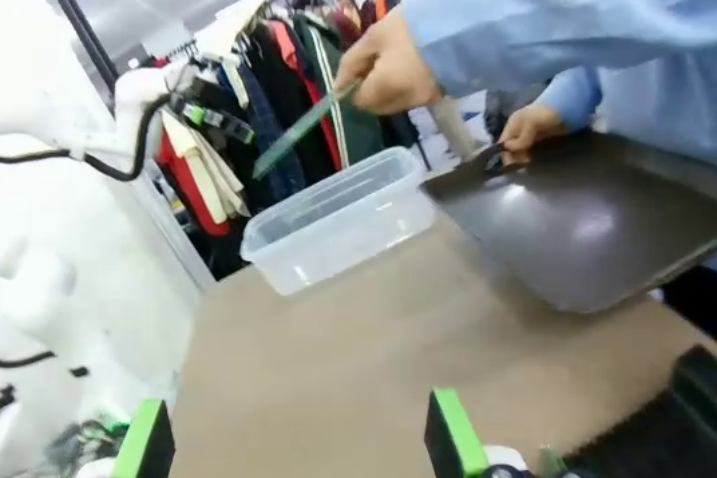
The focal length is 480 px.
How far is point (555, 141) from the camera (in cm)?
63.3
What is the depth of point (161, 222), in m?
2.205
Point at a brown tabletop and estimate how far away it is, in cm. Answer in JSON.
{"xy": [371, 363], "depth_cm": 55.2}
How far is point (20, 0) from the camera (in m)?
1.655
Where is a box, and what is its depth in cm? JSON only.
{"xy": [337, 218], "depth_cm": 72.4}
